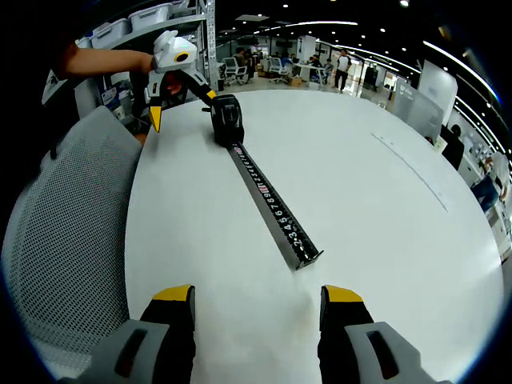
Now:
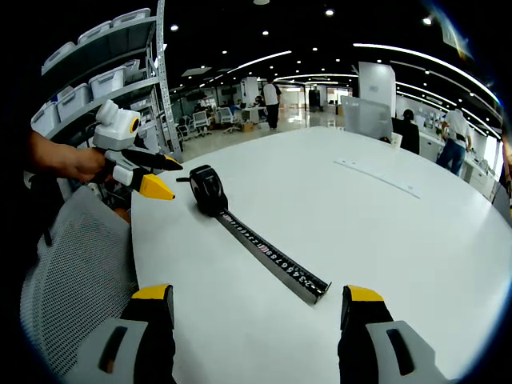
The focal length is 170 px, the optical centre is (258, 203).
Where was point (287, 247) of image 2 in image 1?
[288, 196]
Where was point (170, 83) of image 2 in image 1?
[221, 24]
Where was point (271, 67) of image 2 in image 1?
[333, 33]
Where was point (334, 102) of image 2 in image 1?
[390, 87]
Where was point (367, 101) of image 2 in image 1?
[423, 96]
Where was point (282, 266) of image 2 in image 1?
[275, 213]
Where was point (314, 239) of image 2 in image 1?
[323, 198]
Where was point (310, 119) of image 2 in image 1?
[361, 94]
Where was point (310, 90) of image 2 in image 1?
[369, 67]
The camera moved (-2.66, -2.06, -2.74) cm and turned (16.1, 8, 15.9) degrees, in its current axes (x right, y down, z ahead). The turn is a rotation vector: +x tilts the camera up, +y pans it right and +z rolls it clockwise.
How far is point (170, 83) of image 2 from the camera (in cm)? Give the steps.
In image 1: (221, 24)
Lens distortion: too large to triangulate
Estimated depth: about 373.5 cm
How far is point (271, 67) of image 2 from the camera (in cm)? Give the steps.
In image 1: (333, 33)
Lens distortion: too large to triangulate
Estimated depth: about 422.0 cm
